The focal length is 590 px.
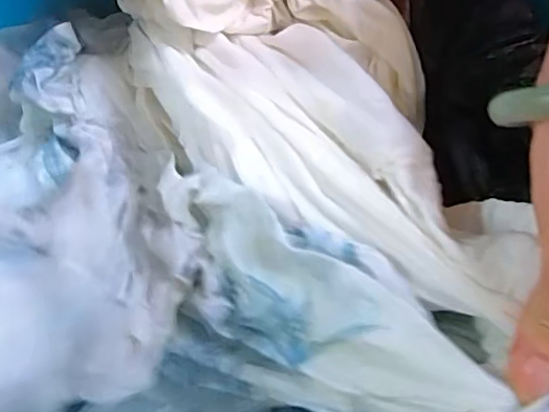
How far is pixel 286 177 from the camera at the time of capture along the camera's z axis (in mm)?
286

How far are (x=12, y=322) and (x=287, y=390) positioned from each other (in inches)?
4.76

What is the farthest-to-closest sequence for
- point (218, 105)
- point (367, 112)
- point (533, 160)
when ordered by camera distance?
1. point (218, 105)
2. point (367, 112)
3. point (533, 160)

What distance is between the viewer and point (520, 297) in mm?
239

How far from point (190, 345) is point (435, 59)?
0.202 m

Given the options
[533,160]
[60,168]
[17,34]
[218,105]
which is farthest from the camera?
[17,34]

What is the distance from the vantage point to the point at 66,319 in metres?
0.235

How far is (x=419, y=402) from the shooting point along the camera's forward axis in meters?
0.241

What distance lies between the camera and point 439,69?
0.331m

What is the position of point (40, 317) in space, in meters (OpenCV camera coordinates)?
(-0.082, 0.037, 0.227)

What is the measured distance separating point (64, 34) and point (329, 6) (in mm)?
161

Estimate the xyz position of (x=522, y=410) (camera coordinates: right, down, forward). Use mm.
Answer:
(89, 71, 224)

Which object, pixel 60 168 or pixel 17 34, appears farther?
pixel 17 34

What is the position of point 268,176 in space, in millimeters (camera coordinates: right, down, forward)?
(-2, -16, 289)

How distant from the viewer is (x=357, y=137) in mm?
273

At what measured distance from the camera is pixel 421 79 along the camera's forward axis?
33.1cm

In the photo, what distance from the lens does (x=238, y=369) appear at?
29.4 cm

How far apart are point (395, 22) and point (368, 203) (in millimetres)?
114

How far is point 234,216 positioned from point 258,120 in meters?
0.050

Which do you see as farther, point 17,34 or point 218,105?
point 17,34

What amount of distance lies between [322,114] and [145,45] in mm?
127

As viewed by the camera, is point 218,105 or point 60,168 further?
point 60,168

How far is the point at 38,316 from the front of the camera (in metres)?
0.226
